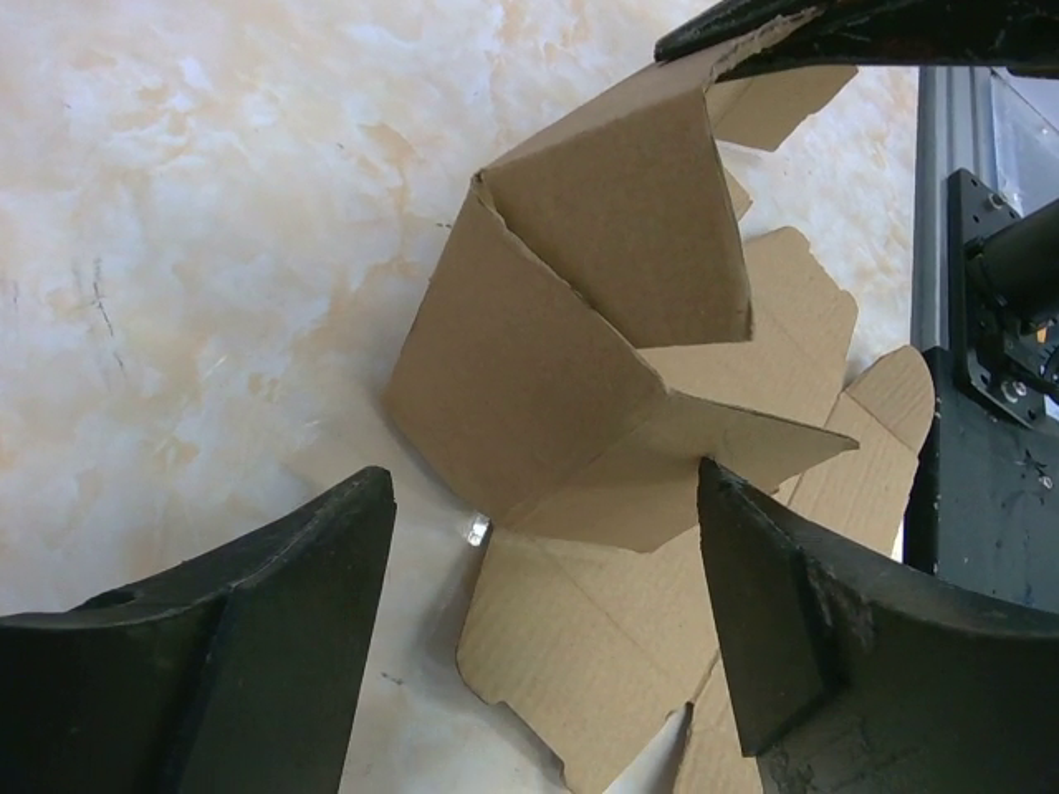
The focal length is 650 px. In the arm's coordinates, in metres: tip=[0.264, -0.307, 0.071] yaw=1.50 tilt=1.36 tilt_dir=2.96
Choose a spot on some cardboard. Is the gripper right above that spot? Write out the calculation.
Cardboard: pixel (593, 252)
Spot straight below the gripper: (498, 512)
Gap right in the picture: about -0.015 m, ignoring height (the point only appears right of the landing spot because of the viewpoint)
Gap up in the picture: about 0.024 m
Picture right, in the arm's axes = (cos(yaw), sin(yaw)) = (cos(1.50), sin(1.50)) = (0.071, 0.997)
Picture up, in the arm's axes = (-sin(yaw), cos(yaw)) = (-0.997, 0.071)
Move = gap right * picture right + gap up * picture up = -0.015 * (0.071, 0.997) + 0.024 * (-0.997, 0.071) = (-0.025, -0.013) m
Goal = tip + move = (0.264, -0.307) + (-0.025, -0.013) = (0.239, -0.320) m
Distance to move = sqrt((-0.025)^2 + (-0.013)^2) = 0.028 m
Lined up (within 0.02 m)? 0.028 >= 0.02, so no
